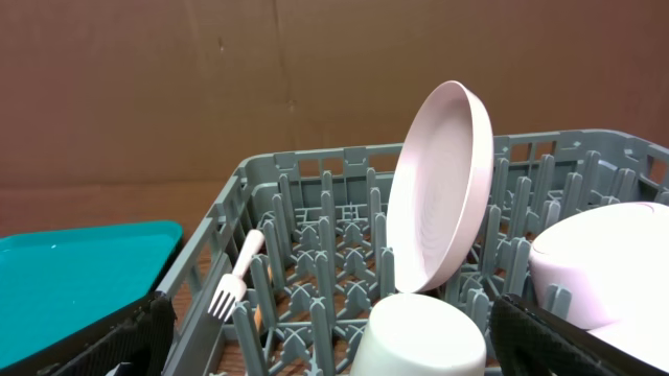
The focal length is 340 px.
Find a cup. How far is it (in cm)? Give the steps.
Location: (421, 341)
Opposite edges: (363, 334), (481, 334)
Apparent span = 481 − 363 = 118 px
True span ≈ 5.8 cm
Depth = focal length × true span ÷ apparent span = 340 × 5.8 ÷ 118 = 16.7 cm
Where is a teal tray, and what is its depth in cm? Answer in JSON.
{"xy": [77, 272], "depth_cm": 42.5}
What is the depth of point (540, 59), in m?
0.53
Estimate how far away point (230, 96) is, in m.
0.59
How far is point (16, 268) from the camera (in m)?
0.45
